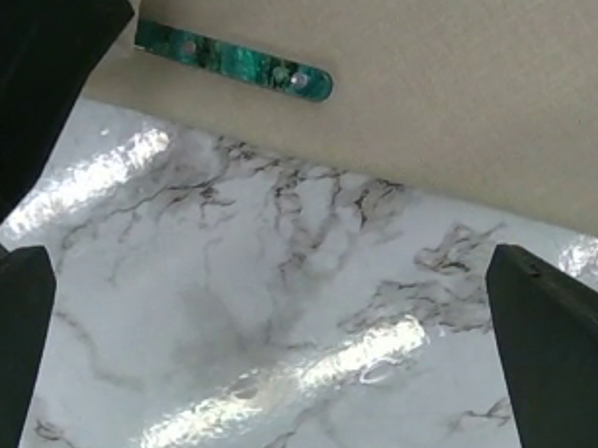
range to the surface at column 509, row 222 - 29.2 centimeters.
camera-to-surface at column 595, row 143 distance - 27.9 centimeters.
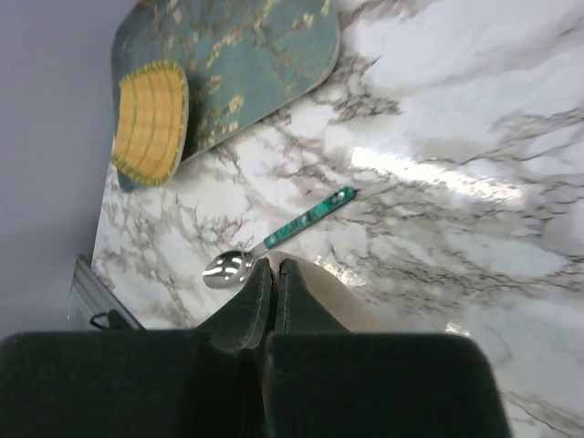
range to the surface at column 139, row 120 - 55.0 centimeters.
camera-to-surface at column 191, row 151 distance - 48.3 centimeters.
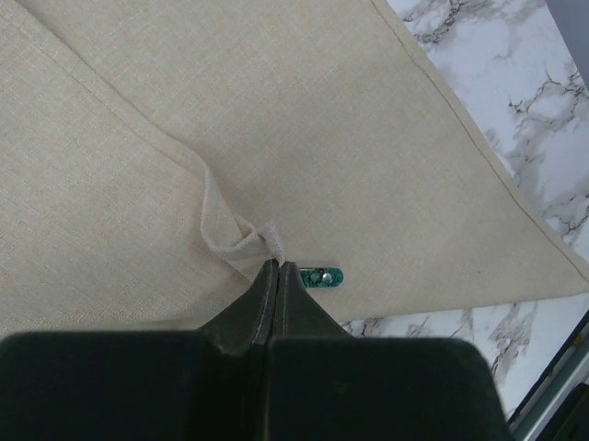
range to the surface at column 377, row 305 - 24.8 centimeters.
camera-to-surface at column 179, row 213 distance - 20.1 centimeters.
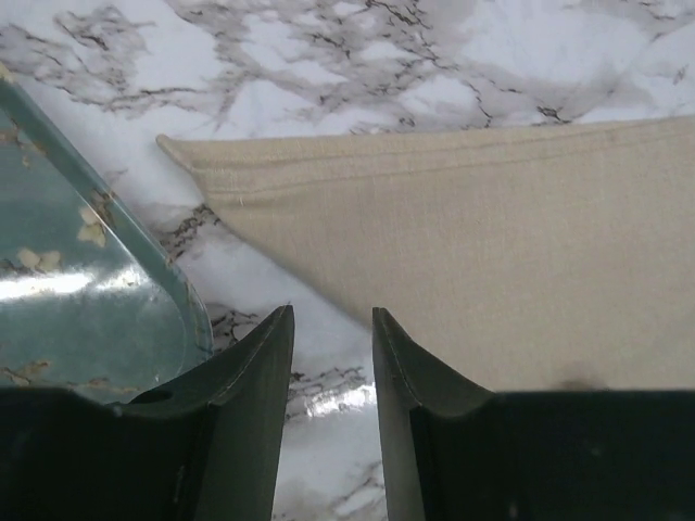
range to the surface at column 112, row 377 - 17.3 centimeters.
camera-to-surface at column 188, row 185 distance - 18.4 centimeters.
